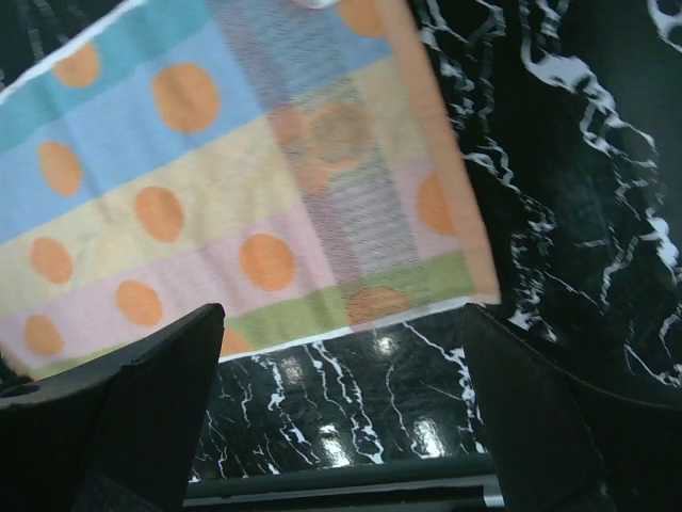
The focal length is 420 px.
<question>How far forward is the towel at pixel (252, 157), measured from the fingertips along where the gripper points, in cm?</question>
<answer>14.3 centimetres.</answer>
<question>What's the sideways correction so the jaws line up with the towel, in cm?</question>
<answer>Left: 5.8 centimetres.</answer>
